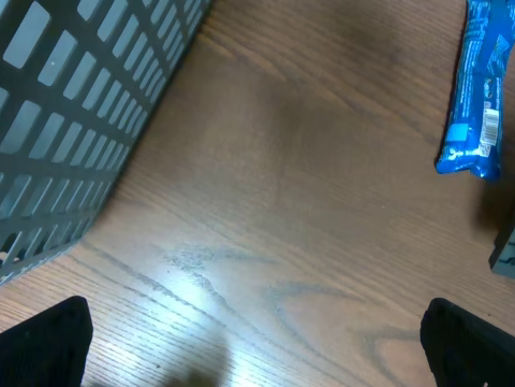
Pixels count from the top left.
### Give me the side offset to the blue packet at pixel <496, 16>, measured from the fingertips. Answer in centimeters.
Right: 24.9 cm

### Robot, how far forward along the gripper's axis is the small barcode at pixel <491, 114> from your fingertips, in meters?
0.274 m

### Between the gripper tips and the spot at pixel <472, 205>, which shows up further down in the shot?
The gripper tips

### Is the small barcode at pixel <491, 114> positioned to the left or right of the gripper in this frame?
Right

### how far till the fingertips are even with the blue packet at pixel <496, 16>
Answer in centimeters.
33.0 cm

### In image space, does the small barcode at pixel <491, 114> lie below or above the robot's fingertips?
Above

